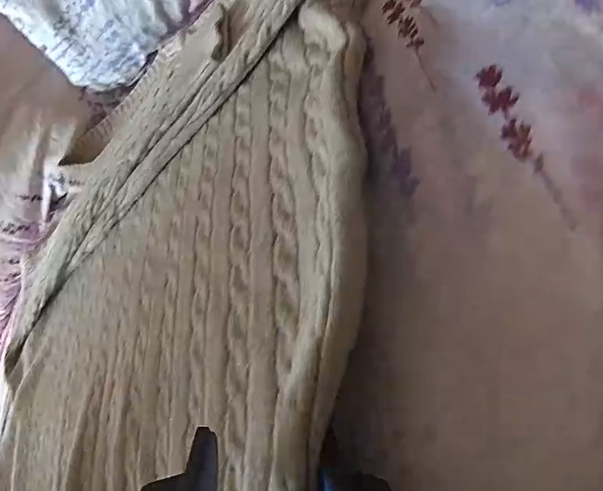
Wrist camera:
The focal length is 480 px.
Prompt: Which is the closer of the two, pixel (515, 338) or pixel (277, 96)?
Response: pixel (515, 338)

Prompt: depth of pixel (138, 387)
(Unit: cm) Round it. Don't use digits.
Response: twenty centimetres

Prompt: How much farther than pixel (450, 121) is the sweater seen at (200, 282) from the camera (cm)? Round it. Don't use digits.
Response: six centimetres

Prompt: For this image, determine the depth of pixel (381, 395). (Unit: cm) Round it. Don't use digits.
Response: twelve centimetres

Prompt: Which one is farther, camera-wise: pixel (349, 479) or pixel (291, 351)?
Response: pixel (291, 351)

